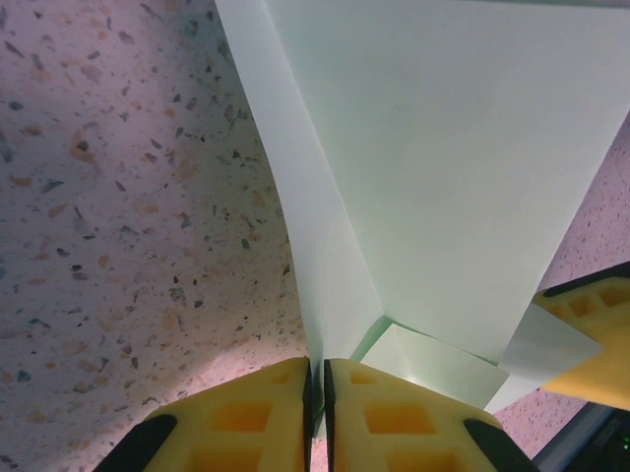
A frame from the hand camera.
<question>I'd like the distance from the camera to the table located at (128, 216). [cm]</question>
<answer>approx. 8.3 cm</answer>
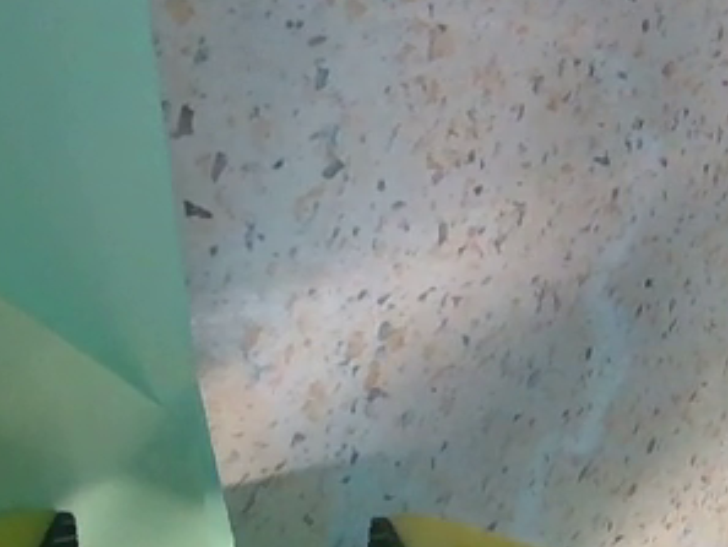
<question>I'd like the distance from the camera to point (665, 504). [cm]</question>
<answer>approx. 23.7 cm</answer>
